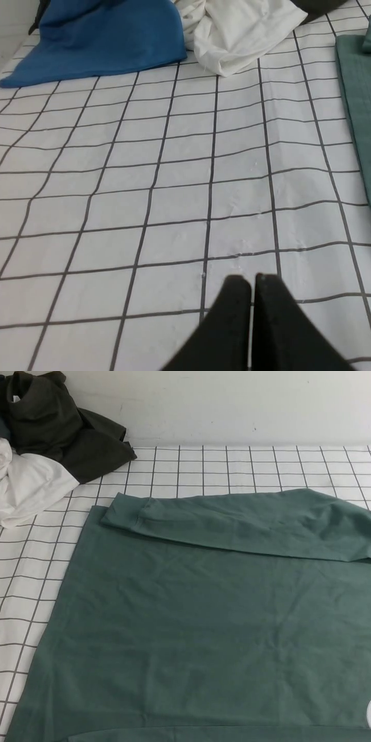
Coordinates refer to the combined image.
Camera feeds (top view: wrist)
Tell me how far into the scene point (59,102) sits, measured from the camera.
1: 87 centimeters
2: 144 centimeters
3: 53 centimeters
3
Tell me how far into the scene the desk at (116,180) sits, measured from the camera.
1: 16 centimeters
2: 39 centimeters
3: 25 centimeters
2
Tell me how far into the scene point (40,56) sits, measured from the camera.
1: 120 centimeters
2: 63 centimeters
3: 33 centimeters
2
Tell me how far into the scene point (259,41) sits, measured from the camera.
1: 27 centimeters
2: 105 centimeters
3: 209 centimeters
4: 53 centimeters
4
Tell me how far into the scene point (146,163) sits, measured from the camera.
1: 41 centimeters
2: 59 centimeters
1
Tell me how far into the scene point (358,157) sits, measured from the camera.
1: 36 centimeters
2: 90 centimeters
3: 57 centimeters
4: 23 centimeters
1
